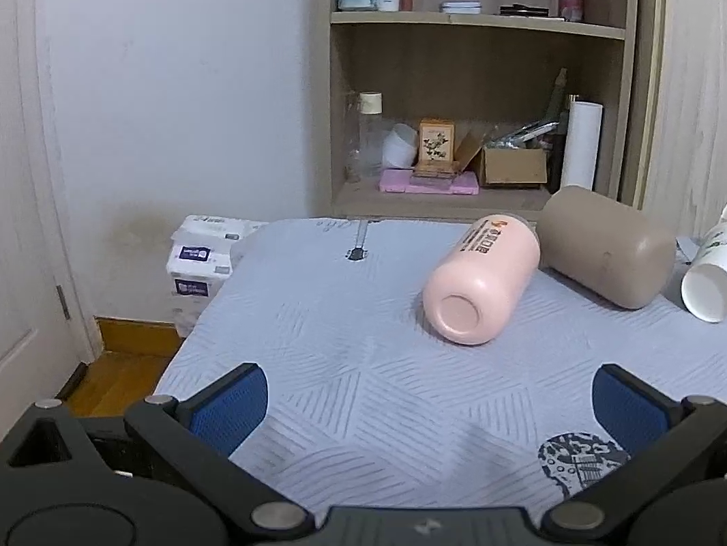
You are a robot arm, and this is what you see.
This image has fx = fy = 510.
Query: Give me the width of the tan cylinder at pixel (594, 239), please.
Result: 7.2 centimeters.
